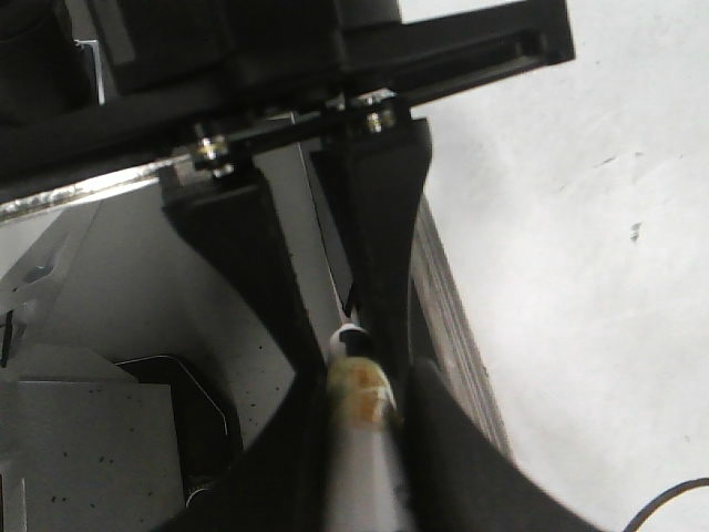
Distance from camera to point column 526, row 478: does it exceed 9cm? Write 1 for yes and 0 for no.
0
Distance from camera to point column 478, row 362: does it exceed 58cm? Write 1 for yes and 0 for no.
0
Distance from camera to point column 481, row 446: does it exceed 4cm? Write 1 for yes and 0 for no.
1
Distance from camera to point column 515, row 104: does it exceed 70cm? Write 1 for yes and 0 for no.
0
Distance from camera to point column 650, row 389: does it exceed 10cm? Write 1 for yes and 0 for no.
1
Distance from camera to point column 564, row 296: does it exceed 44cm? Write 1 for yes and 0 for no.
0
